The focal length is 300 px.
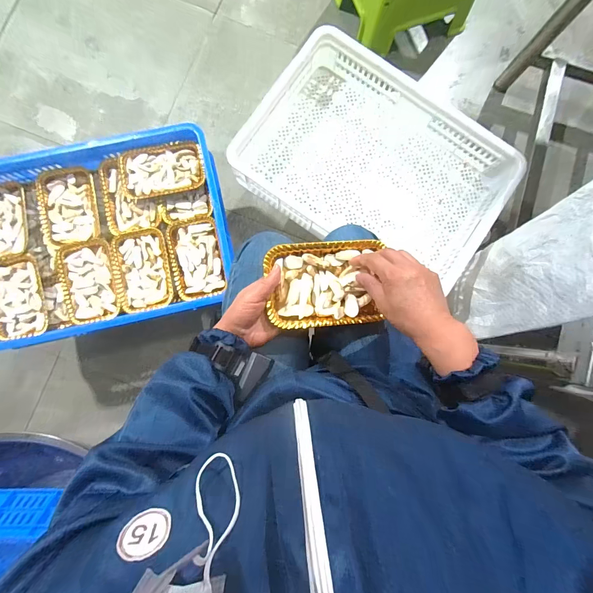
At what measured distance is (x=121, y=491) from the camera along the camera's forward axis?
28.2 cm

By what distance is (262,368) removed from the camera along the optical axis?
420mm

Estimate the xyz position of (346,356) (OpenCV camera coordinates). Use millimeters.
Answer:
(77, 92, 463)

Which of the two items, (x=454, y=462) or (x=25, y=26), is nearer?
(x=454, y=462)

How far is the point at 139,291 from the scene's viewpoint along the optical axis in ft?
2.238

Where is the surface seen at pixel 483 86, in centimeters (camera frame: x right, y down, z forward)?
(59.9, -67.4, 96.6)

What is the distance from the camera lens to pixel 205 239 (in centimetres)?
69.8

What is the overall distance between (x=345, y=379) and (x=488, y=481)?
8.24 inches

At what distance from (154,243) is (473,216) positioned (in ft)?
2.524

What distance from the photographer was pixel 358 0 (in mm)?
866

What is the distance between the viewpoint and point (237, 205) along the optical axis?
90.5 centimetres

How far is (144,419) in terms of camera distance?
1.131 ft

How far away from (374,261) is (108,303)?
60.2cm

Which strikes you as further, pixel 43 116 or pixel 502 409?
pixel 43 116

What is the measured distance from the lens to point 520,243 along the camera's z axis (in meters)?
0.594

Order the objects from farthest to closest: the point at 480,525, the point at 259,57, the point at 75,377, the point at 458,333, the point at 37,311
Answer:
1. the point at 259,57
2. the point at 75,377
3. the point at 37,311
4. the point at 458,333
5. the point at 480,525

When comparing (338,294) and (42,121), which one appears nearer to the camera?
(338,294)

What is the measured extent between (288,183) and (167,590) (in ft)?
2.426

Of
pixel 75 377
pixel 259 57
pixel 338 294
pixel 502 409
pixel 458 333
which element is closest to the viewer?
pixel 502 409

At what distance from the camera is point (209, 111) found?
0.918 meters

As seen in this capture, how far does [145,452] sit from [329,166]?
707 millimetres

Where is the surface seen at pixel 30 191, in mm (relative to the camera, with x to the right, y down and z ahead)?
(-603, -238, 683)

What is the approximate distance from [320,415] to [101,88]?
1.126 m
